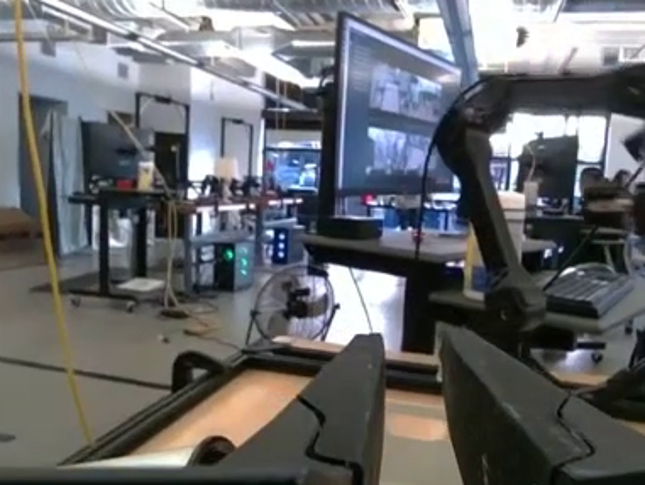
Input: What's the range from the camera to the spot at pixel (513, 384)?
Options: 0.08m | 0.04m
Output: 0.08m
Input: From where the camera sits, does the spot at pixel (346, 112) lie nearer than the spot at pixel (180, 167)?
Options: Yes | No
Output: Yes
Input: Which is farther out, the spot at pixel (491, 365) or the spot at pixel (236, 27)?
Options: the spot at pixel (236, 27) | the spot at pixel (491, 365)
Output: the spot at pixel (236, 27)
Input: Measured from the camera, is the spot at pixel (117, 351) farther than the spot at pixel (246, 73)?
Options: Yes | No
Output: No
Input: I need the actual distance from the spot at pixel (236, 27) to the spot at pixel (491, 365), not the on-screen one.
Options: 5.31m | 9.29m
Output: 5.31m
